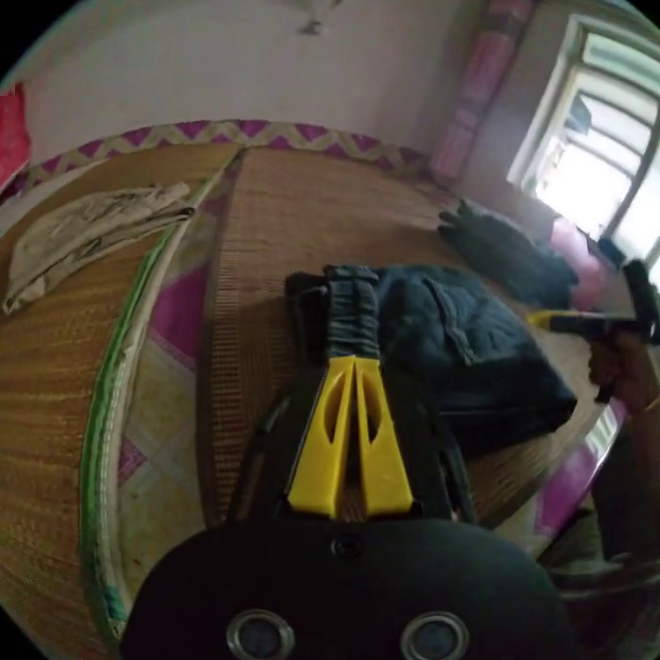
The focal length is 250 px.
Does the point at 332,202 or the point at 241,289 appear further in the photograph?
the point at 332,202

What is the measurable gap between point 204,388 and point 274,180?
804 millimetres

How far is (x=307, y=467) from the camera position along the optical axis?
0.223 ft

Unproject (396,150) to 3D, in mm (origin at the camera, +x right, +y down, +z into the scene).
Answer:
(494, -1470, 1687)

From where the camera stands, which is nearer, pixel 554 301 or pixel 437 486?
pixel 437 486

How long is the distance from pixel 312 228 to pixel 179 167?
30.04 inches

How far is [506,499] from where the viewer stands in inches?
7.59

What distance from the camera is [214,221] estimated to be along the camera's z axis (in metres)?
0.506

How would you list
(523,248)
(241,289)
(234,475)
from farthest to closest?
(523,248), (241,289), (234,475)

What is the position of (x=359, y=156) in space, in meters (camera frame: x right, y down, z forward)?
(0.189, -1.353, 1.678)

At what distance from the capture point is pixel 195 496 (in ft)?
0.542

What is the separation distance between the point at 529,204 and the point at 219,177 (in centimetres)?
173.1

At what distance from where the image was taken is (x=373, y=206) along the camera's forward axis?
30.28 inches

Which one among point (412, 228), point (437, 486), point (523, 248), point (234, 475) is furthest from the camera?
point (412, 228)

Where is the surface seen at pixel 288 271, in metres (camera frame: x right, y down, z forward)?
(-0.067, -0.094, 0.396)

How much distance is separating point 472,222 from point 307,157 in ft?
3.661

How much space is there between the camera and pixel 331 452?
0.239 ft

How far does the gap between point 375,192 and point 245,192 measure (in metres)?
0.547

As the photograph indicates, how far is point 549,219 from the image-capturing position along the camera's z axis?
1.072 metres

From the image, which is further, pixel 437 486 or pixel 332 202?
pixel 332 202

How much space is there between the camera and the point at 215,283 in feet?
1.126

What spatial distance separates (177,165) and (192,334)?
0.996 m

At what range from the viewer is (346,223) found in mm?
599
